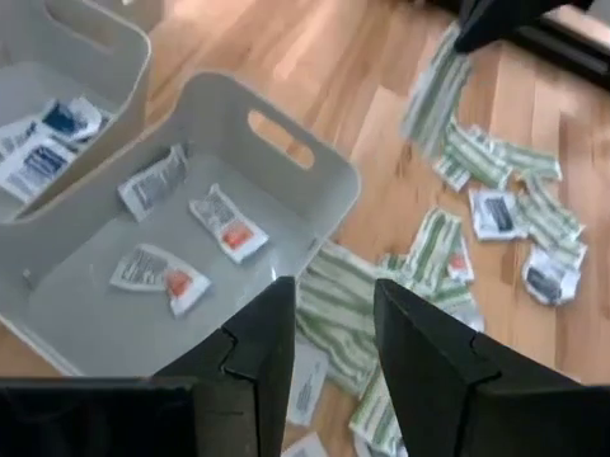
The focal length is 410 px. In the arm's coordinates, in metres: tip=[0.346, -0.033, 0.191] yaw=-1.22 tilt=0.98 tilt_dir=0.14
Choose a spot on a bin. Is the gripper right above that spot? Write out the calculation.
Bin: at (32, 264)
Where the gripper would land: (229, 419)
Gap right in the image ≈ -0.130 m
Gap up in the image ≈ 0.075 m
Image right, in the arm's axes = (cos(yaw), sin(yaw)) = (cos(-1.22), sin(-1.22)) = (0.344, -0.939)
Image up, in the arm's axes = (-sin(yaw), cos(yaw)) = (0.939, 0.344)
Move = gap right · image right + gap up · image up = -0.130 · (0.344, -0.939) + 0.075 · (0.939, 0.344) = (0.026, 0.148) m
Target = tip + move = (0.346, -0.033) + (0.026, 0.148) = (0.372, 0.115) m
Distance to move = √(0.026² + 0.148²) = 0.150 m
Lined up (within 0.02 m)? 0.150 ≥ 0.02, so no
